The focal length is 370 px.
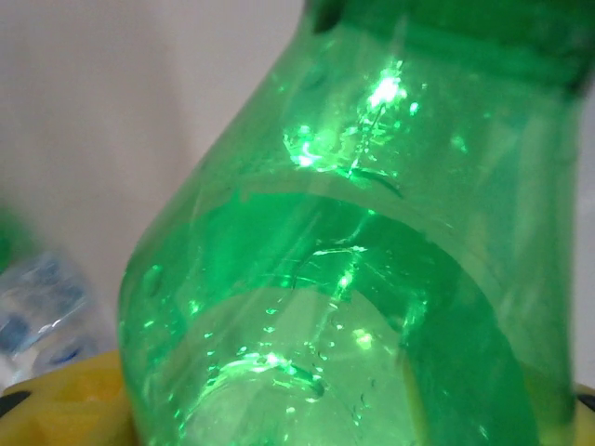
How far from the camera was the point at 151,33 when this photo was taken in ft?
0.593

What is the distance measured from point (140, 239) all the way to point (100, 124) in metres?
0.077

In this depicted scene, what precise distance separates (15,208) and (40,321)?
4.26 inches

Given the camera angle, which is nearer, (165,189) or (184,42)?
(184,42)

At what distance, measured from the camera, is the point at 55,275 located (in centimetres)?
30.2

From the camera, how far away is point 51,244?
0.319m

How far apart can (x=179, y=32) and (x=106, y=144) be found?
0.096 m

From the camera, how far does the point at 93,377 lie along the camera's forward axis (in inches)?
2.59

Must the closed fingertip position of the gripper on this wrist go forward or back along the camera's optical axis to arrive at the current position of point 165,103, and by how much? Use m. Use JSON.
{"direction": "forward", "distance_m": 0.101}

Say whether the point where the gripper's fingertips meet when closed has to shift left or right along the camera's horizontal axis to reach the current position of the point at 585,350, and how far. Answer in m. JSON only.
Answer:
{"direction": "right", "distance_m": 0.120}

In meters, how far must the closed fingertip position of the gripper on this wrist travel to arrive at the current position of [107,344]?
0.329

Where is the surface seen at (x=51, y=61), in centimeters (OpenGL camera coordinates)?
(-14.9, 9.9, -22.1)

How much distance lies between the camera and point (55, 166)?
0.266 meters

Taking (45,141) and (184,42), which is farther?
(45,141)

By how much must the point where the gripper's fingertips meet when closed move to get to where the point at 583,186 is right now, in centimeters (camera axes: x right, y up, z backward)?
(10.0, 4.7, -3.4)

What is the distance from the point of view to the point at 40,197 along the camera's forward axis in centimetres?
29.5

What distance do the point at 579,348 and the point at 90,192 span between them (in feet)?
0.973

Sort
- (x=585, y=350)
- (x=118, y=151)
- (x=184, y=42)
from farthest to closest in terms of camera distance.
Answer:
(x=118, y=151)
(x=184, y=42)
(x=585, y=350)

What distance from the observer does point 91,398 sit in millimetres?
63

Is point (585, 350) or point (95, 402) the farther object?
point (585, 350)

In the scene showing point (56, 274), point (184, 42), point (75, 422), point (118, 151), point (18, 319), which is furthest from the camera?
point (56, 274)

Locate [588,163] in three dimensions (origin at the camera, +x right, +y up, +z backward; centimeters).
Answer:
(10.1, 2.0, -12.4)

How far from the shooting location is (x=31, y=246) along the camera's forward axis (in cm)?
33.4

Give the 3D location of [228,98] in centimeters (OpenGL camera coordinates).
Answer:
(-3.3, 6.0, -17.7)

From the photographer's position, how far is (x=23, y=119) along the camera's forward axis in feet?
0.850

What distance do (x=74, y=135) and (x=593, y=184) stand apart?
0.917ft

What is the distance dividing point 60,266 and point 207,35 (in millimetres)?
245
